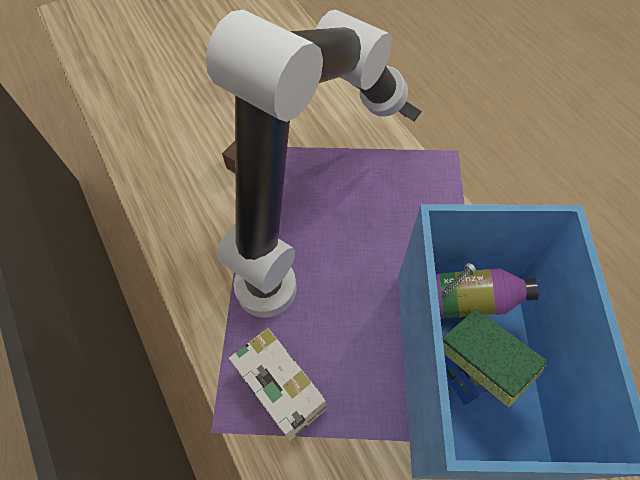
**Question:** distance camera the bottle at (484, 293)
Answer in inches.
**Answer:** 24in, roughly.

**Question:** What is the true 3D distance from the box at (279, 383) to the bottle at (484, 293)? Answer in inches.
**Answer:** Best guess: 12in.

**Question:** Please tell me the depth of the sponge at (493, 356) as seen from the camera. Answer in inches.
**Answer:** Its depth is about 22in.

**Question:** How far does the box at (279, 383) lie from the point of view of this shot? Answer in inches.
**Answer:** Estimated at 25in.

**Question:** What's nearer the camera in this picture, the bolt at (459, 278) or point (350, 251)?
**Answer:** The bolt at (459, 278) is the nearer one.

**Question:** how far away is point (550, 395) from the camera in this shot
Answer in inches.
**Answer:** 26in.

**Question:** So how far away from us is point (383, 35) in this picture? Answer in inches.
**Answer:** 23in.

**Question:** Tell me the distance between the camera and point (627, 343). Answer in inches.
**Answer:** 52in.

